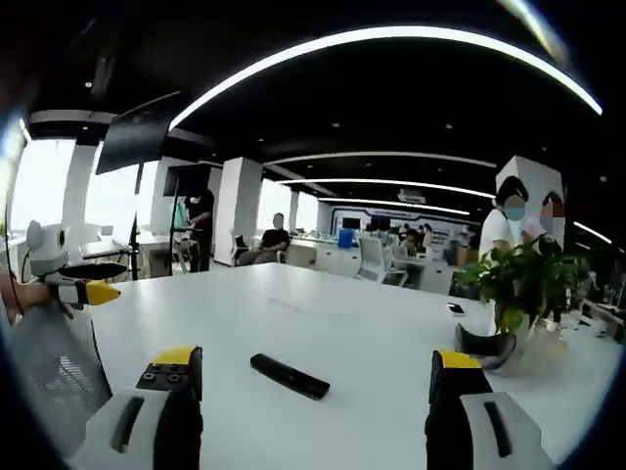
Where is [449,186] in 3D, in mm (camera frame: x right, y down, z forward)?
(3075, -1464, 3772)

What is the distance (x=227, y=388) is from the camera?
0.25 m

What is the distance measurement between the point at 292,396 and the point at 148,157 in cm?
89.5

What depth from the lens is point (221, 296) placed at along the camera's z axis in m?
0.65

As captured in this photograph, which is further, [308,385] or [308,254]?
[308,254]

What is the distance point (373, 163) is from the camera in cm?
383.6

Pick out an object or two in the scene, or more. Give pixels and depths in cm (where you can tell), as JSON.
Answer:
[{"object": "plant", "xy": [522, 284]}, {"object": "tabletop", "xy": [372, 333], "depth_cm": 51.2}]

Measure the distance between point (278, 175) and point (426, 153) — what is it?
147.00 inches

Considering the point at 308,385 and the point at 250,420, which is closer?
the point at 250,420

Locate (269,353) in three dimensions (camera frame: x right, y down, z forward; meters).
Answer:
(-0.090, 0.210, 0.379)

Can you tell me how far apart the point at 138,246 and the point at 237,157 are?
3917 mm

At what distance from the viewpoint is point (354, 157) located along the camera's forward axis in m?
3.70

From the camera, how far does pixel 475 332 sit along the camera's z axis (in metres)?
0.48

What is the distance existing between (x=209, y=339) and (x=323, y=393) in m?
0.27

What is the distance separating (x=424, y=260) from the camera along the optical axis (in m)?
2.41

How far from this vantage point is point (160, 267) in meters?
1.98

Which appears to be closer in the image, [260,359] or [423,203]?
[260,359]

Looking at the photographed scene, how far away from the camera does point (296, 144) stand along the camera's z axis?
3.33 m
